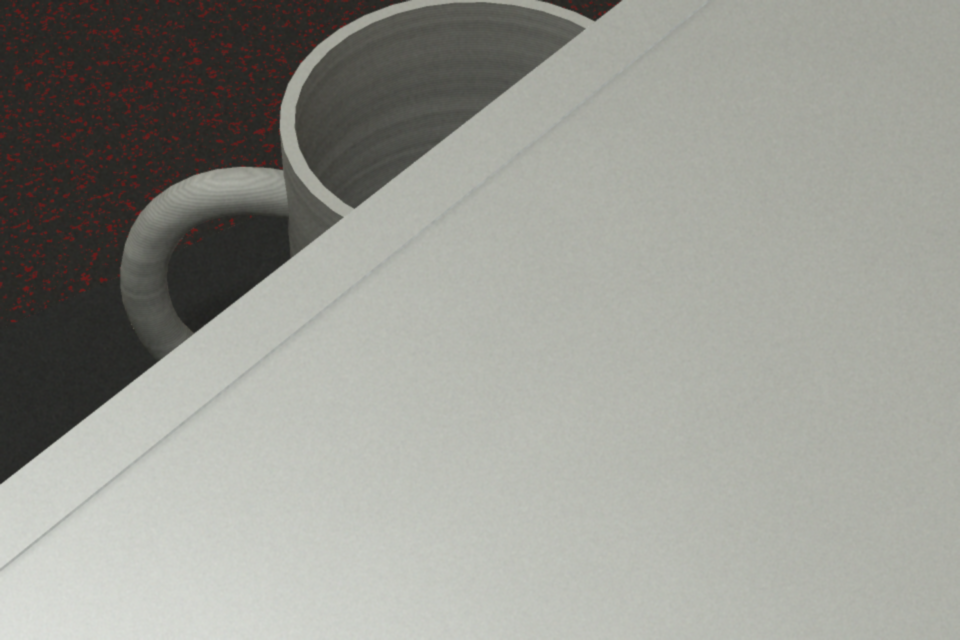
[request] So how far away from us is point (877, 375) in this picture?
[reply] I'd estimate 27.8 cm.
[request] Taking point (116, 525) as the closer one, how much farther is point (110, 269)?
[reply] Something like 118.9 cm.
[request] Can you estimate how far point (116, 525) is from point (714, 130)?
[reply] Best guess: 9.7 cm.
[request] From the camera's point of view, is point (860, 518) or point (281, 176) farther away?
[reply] My answer is point (281, 176).
